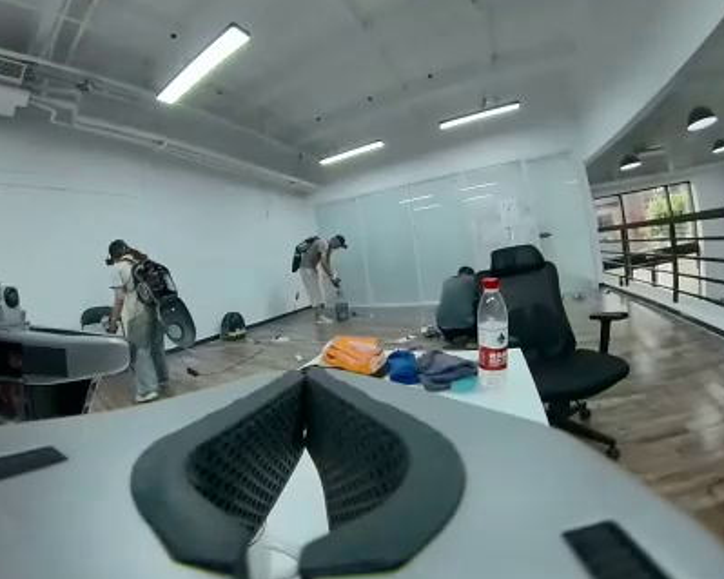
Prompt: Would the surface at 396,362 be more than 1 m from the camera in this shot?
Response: No

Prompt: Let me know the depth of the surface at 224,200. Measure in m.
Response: ~3.97 m

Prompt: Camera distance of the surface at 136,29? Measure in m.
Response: ~1.41 m

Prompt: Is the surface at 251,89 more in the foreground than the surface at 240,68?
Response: No

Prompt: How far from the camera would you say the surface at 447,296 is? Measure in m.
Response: ~2.97 m

